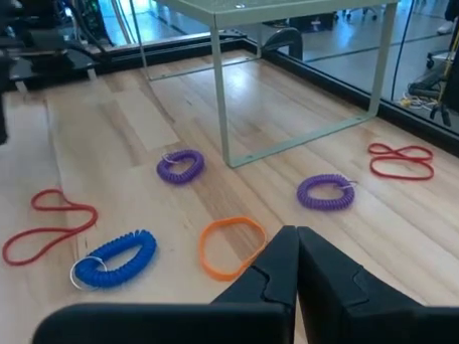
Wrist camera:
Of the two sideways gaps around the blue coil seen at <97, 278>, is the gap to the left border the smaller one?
Yes.
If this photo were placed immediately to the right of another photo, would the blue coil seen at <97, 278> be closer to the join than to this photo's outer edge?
Yes.
